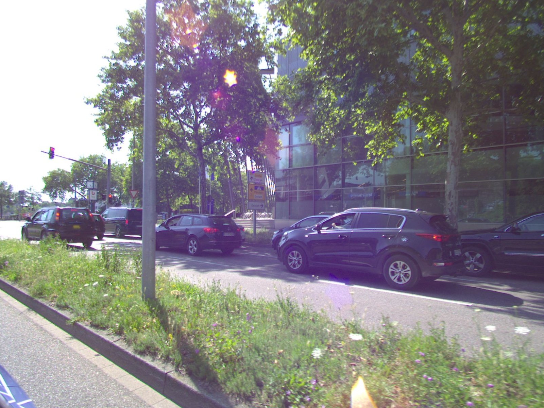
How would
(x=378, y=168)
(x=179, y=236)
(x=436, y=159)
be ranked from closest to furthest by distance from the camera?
(x=179, y=236), (x=436, y=159), (x=378, y=168)

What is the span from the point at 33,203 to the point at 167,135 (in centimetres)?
7317

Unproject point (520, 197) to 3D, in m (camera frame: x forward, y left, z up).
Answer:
(19.17, -13.85, 0.38)

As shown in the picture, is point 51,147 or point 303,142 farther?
point 303,142

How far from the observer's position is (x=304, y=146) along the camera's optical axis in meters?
34.9

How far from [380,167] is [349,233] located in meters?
27.4

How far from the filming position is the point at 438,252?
6440 millimetres

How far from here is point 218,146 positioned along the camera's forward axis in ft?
84.6

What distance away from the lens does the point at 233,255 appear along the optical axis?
11880mm

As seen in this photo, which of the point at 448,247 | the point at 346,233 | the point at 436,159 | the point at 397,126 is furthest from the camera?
the point at 436,159

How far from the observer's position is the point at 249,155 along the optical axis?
23.9 metres

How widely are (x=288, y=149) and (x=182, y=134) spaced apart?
9.62m

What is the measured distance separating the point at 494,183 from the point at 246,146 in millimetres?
15174

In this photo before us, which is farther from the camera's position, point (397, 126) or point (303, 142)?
point (303, 142)

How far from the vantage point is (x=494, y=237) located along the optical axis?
337 inches

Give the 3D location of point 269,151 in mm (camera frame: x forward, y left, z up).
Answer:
(21977, 182, 3293)

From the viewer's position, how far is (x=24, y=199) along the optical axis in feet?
257

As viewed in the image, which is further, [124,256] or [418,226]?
[124,256]

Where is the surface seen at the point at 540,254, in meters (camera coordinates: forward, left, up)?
(7.95, -6.21, -1.12)

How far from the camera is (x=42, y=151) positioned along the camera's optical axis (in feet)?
76.8

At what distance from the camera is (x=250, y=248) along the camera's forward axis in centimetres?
1511

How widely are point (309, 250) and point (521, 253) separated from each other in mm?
5084

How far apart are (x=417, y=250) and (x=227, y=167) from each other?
65.2ft
